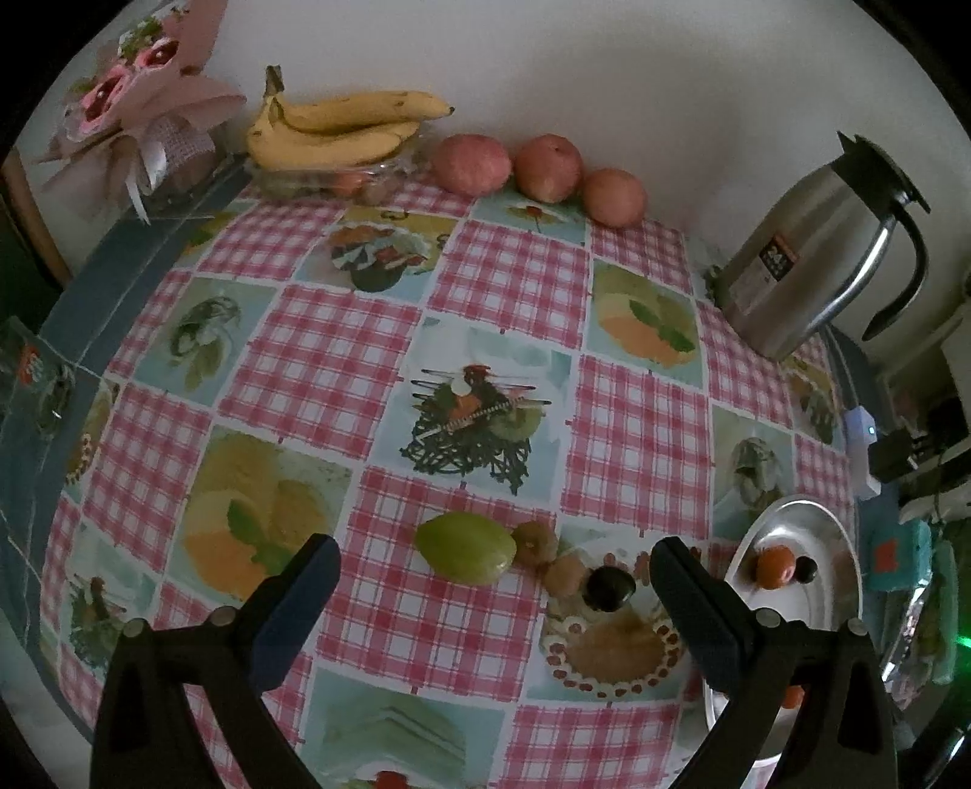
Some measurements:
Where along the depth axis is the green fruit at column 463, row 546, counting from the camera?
17.9 cm
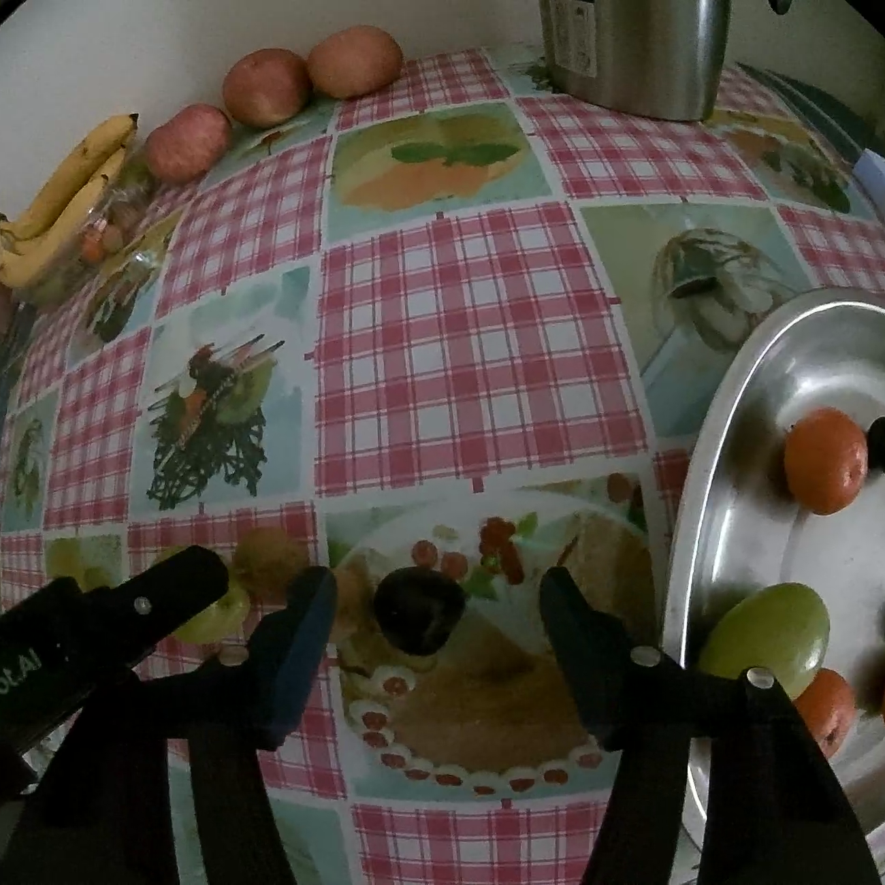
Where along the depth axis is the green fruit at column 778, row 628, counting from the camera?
8.0 cm
